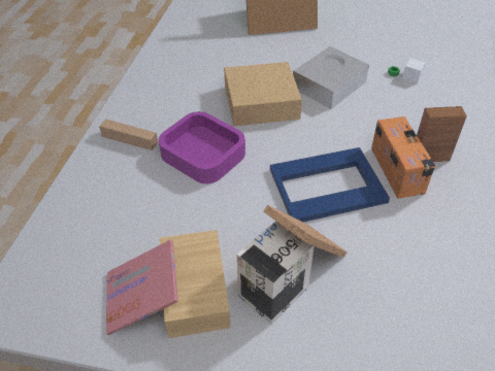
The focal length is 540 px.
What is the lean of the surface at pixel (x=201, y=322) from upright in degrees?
0

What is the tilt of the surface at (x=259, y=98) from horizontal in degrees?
2

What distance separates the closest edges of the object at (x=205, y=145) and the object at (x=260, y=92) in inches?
0.9

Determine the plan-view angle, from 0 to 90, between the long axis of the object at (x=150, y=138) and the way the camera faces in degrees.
68

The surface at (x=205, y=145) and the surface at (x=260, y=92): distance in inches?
4.4

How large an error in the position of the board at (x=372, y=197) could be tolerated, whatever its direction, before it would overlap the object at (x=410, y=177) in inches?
0.5

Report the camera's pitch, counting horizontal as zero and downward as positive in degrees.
47

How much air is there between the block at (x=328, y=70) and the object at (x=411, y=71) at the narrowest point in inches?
2.3

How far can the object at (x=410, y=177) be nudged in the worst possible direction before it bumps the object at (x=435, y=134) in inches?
0.4

